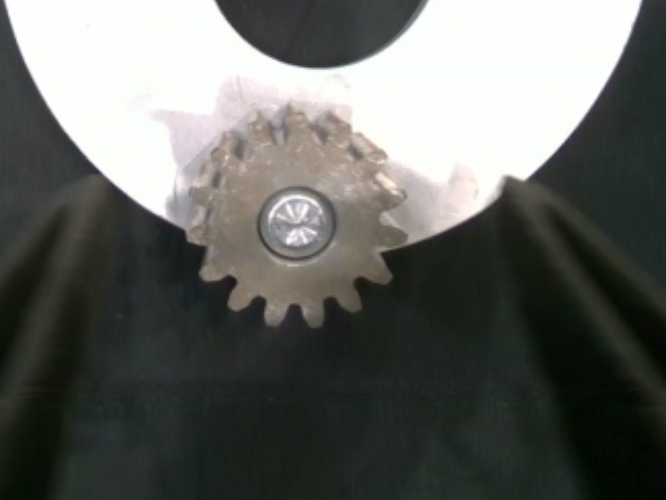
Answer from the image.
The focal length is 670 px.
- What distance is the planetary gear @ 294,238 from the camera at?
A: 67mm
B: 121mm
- B
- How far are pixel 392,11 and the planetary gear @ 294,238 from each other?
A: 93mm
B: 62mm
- B
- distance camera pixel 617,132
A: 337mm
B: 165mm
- B
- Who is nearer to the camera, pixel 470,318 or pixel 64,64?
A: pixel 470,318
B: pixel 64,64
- B
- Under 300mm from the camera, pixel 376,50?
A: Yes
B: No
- A
